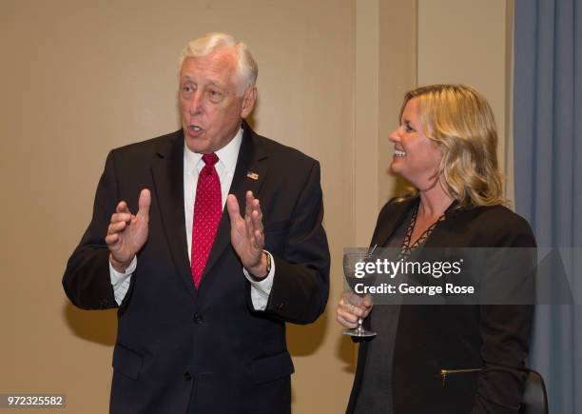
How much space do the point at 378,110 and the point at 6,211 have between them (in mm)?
2073

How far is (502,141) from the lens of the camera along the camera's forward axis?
3.79 m

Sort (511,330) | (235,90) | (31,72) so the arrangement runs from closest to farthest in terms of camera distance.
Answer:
(511,330)
(235,90)
(31,72)

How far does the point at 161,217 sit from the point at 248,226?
0.39 metres

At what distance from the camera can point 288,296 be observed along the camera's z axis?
2.20 m

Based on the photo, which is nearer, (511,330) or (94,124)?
(511,330)

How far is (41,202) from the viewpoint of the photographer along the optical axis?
3.86 m

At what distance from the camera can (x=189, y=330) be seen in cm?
224

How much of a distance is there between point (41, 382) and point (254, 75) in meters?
2.27

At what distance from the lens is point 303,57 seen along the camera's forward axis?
12.8ft

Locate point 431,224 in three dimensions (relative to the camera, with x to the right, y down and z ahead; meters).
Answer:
(0.48, 0.06, 2.44)

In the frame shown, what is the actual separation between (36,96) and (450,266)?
257 cm

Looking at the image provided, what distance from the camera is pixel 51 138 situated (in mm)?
3854

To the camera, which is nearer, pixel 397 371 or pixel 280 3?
pixel 397 371

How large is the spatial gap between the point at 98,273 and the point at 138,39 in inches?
78.6

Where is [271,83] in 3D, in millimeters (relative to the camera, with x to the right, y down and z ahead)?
(-106, -675, 3916)

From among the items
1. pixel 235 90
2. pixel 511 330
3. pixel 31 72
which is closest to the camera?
pixel 511 330

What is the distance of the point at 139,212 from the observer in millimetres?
2113

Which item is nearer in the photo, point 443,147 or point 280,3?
point 443,147

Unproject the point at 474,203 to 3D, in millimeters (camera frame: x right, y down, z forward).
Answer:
(598, -12, 2342)

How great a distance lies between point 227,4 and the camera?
3871 mm

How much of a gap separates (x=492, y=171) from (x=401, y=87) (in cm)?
159

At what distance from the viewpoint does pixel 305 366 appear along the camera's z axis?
394cm
